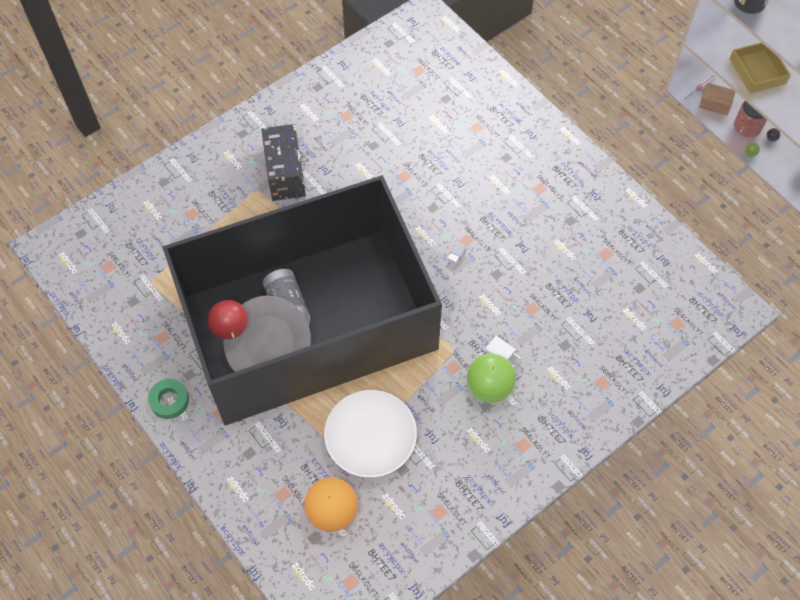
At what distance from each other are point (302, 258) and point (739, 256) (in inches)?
60.59

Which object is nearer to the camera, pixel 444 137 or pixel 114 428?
pixel 444 137

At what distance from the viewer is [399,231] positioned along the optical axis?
5.789ft

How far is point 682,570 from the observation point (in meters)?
2.555

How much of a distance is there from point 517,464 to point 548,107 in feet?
2.375

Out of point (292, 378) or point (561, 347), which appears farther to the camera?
point (561, 347)

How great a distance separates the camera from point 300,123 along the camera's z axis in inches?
80.19

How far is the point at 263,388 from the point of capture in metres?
1.683

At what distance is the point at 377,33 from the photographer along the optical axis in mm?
2139

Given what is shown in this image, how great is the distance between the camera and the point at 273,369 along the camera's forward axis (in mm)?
1638

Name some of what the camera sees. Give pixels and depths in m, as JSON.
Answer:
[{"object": "box", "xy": [283, 162], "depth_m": 1.911}, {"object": "plate", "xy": [268, 332], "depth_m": 1.781}]

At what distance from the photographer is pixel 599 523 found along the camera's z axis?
102.69 inches

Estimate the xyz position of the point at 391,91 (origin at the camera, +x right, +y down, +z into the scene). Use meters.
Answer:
(-0.017, -0.405, 2.072)

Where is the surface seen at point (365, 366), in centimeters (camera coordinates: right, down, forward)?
(-5.7, 11.0, 176.0)

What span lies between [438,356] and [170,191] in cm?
59.2

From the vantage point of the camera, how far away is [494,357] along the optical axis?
1.734 m

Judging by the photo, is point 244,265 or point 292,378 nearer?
point 292,378

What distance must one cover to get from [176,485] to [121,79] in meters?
1.309
